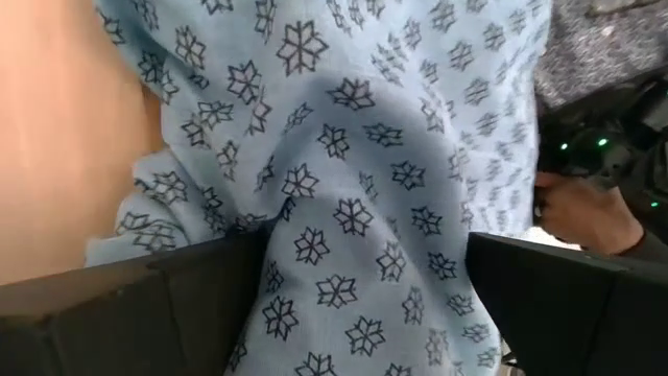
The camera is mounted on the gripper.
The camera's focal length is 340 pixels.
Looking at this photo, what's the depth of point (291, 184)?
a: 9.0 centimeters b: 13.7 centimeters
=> a: 9.0 centimeters
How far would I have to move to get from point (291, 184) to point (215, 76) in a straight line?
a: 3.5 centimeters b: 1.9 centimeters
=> a: 3.5 centimeters
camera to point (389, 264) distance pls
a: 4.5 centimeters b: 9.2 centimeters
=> b: 9.2 centimeters
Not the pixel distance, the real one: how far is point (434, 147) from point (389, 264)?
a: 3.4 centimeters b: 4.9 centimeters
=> a: 3.4 centimeters
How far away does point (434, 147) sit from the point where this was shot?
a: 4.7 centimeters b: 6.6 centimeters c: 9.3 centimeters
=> c: 9.3 centimeters
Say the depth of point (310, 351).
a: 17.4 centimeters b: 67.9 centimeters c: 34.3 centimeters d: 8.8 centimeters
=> d: 8.8 centimeters
